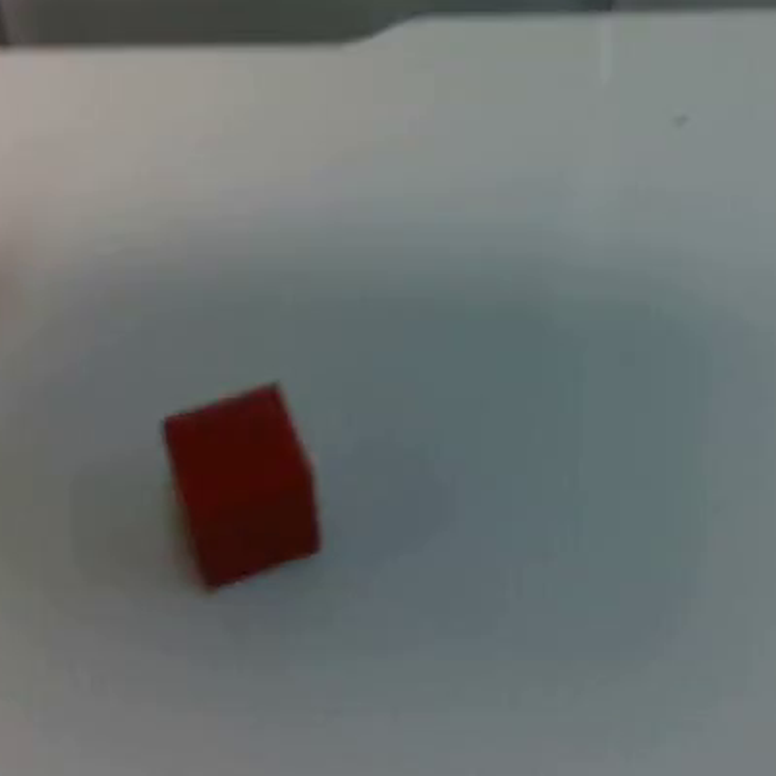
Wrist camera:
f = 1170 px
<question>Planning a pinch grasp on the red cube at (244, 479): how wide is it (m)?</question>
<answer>Looks like 0.049 m.</answer>
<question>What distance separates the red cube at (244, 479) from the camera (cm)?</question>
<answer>About 45.4 cm from the camera.</answer>
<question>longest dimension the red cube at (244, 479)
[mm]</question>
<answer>I'd guess 70 mm.</answer>
